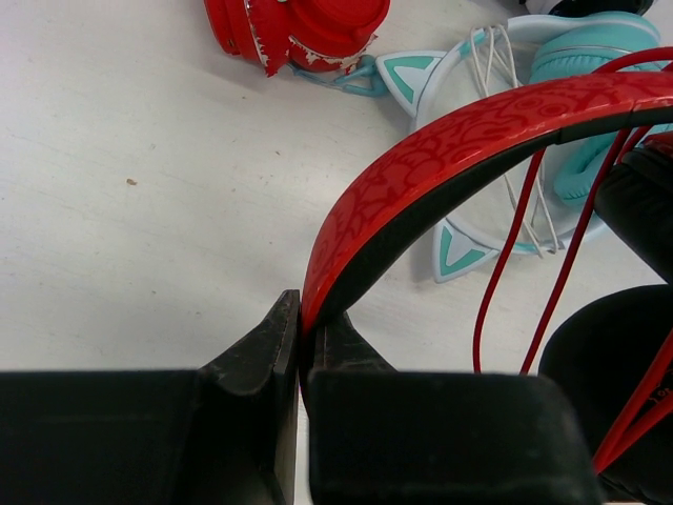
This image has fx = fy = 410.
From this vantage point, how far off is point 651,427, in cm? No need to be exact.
13cm
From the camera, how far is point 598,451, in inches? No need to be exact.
5in
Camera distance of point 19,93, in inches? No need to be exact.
11in
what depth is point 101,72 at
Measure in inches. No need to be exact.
11in
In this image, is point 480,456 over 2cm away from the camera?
yep
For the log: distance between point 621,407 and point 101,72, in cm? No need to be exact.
35cm
